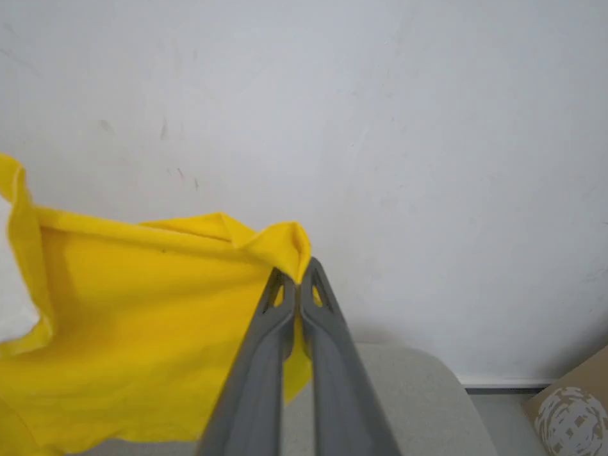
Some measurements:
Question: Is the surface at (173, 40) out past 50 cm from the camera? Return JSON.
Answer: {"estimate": false}

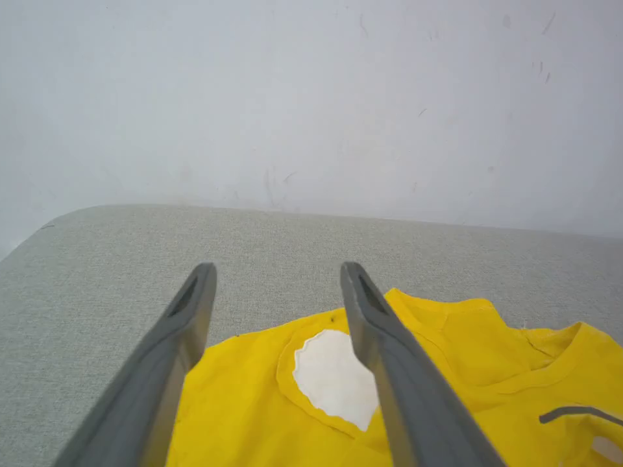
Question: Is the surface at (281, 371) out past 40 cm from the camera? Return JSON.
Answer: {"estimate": false}

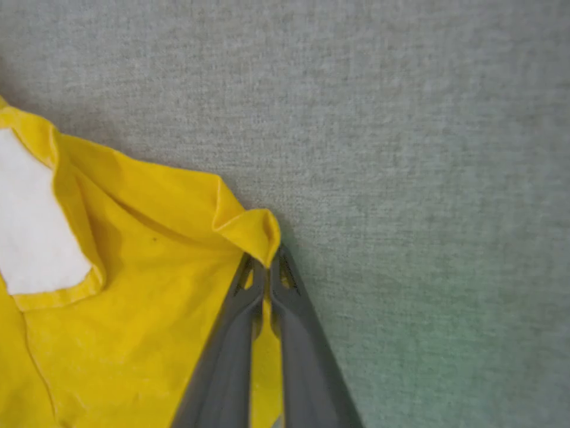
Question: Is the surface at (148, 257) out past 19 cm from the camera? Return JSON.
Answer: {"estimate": false}

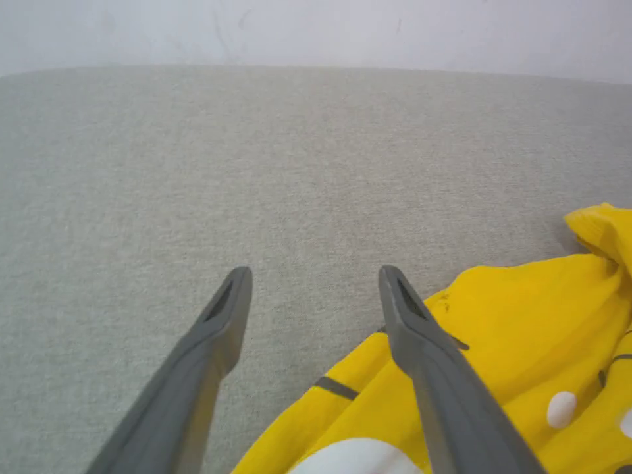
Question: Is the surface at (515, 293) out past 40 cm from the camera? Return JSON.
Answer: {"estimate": false}

